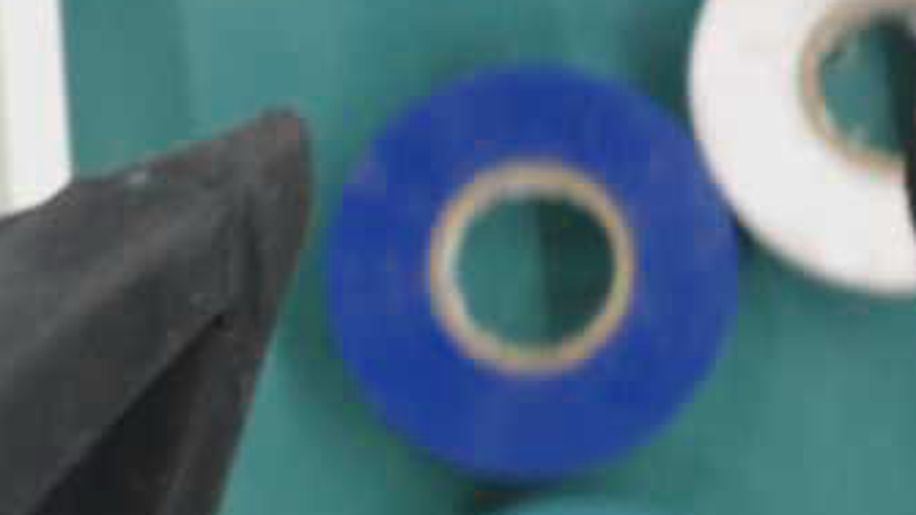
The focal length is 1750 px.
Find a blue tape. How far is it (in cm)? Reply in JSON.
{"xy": [516, 425], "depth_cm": 31.1}
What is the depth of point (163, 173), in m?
0.138
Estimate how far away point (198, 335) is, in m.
0.140
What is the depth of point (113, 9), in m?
0.343
